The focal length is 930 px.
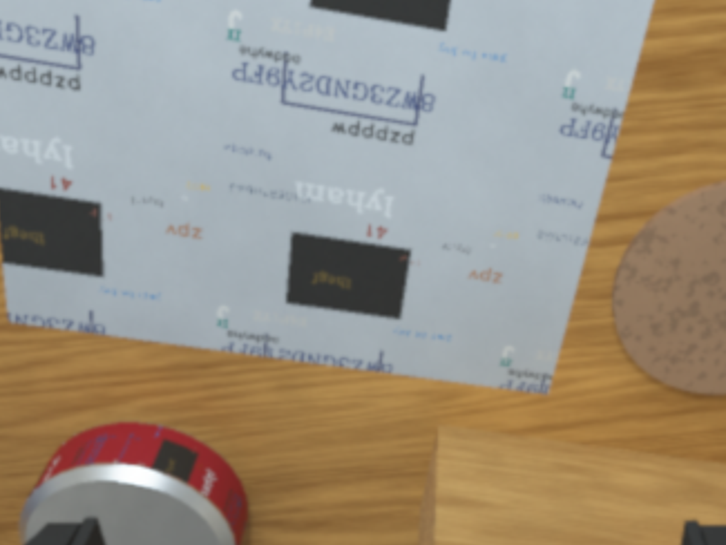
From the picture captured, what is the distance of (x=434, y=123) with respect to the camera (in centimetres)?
31.7

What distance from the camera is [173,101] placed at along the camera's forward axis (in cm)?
32.3

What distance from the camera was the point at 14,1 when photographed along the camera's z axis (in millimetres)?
312

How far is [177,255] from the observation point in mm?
351

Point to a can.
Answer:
(148,512)

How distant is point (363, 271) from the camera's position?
0.347m

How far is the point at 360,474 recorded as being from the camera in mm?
395

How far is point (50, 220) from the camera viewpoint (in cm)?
34.9

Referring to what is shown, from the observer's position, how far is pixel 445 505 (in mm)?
337
